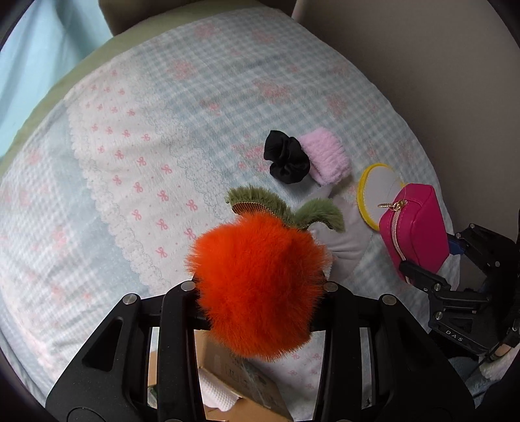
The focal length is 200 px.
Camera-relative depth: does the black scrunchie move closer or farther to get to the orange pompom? closer
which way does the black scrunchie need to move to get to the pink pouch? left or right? right
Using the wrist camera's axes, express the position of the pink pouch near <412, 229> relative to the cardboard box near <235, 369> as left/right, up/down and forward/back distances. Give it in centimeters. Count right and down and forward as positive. [15.4, -17.7, -4.2]
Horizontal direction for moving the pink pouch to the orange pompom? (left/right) left
